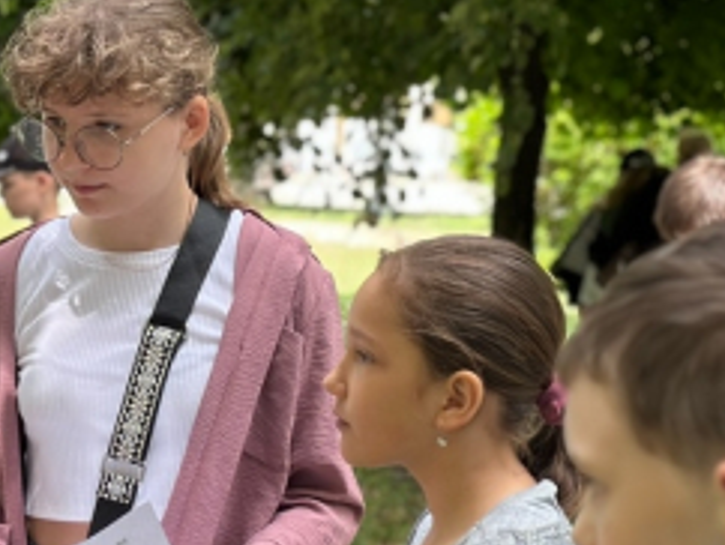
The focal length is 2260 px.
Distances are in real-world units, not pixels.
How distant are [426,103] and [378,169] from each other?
0.49 m

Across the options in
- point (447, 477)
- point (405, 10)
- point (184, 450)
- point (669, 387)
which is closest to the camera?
point (669, 387)

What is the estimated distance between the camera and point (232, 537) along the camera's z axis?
10.2ft

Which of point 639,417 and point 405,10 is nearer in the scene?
point 639,417

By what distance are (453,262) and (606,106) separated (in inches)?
532

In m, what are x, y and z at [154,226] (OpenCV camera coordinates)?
(-0.29, -0.07, 3.15)

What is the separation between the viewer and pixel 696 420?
1.54m

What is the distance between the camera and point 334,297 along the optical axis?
125 inches

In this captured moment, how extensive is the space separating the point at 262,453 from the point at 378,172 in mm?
10142

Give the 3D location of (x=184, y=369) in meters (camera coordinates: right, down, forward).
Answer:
(-0.24, 0.13, 3.09)

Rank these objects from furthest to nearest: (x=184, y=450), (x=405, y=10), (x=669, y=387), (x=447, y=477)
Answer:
1. (x=405, y=10)
2. (x=184, y=450)
3. (x=447, y=477)
4. (x=669, y=387)

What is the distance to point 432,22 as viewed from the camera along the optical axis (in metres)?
11.8

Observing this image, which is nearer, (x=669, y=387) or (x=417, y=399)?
(x=669, y=387)

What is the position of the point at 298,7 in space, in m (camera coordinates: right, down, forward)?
(-0.34, -1.38, 11.90)

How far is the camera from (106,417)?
3.08 meters

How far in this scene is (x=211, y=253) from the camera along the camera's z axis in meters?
3.16

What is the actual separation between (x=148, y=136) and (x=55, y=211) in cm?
393

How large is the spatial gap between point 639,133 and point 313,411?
14.5 m

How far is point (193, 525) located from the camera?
304cm

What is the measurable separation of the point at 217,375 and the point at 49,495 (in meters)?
0.29

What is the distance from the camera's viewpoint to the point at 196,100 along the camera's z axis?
3.16 metres

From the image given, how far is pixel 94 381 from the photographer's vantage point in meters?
3.09

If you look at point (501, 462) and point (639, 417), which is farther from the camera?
point (501, 462)
